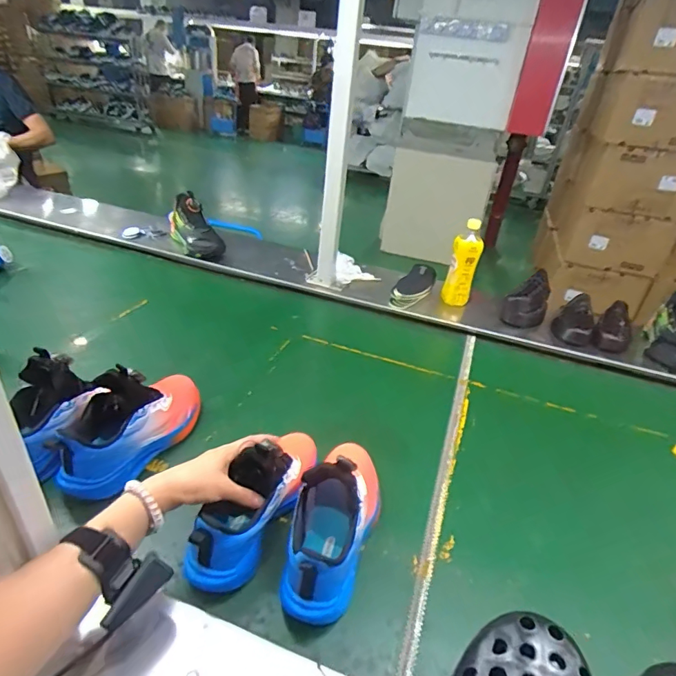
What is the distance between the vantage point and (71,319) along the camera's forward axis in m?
1.015

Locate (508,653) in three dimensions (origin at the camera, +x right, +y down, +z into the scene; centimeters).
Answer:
(9.8, 18.1, 25.6)

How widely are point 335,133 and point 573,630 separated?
1006mm

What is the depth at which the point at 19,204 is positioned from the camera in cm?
151.7

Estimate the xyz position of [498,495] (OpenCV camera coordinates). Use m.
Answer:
(0.248, 0.244, 0.695)

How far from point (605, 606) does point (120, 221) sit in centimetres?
160.8

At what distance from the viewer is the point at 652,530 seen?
69.1 cm

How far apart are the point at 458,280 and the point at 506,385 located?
31.3 cm

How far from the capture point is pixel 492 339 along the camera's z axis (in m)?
1.086

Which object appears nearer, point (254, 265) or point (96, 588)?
point (96, 588)

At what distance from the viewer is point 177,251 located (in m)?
1.275

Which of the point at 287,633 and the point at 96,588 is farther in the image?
the point at 287,633

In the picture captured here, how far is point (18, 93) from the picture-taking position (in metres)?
2.173

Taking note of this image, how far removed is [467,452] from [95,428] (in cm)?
57.7

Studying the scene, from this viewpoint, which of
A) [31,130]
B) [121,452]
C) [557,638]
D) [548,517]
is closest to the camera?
[557,638]

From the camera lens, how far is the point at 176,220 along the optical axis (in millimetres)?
1330

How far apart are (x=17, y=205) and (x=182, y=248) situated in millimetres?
708

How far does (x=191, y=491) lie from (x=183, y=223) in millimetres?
1023

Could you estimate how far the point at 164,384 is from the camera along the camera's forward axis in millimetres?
738

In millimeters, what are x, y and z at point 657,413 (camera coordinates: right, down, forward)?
(643, 153, 913)

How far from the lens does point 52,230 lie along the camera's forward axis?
4.617 ft

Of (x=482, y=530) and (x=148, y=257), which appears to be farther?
(x=148, y=257)

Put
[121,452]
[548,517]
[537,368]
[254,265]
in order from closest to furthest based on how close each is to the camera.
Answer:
[121,452]
[548,517]
[537,368]
[254,265]
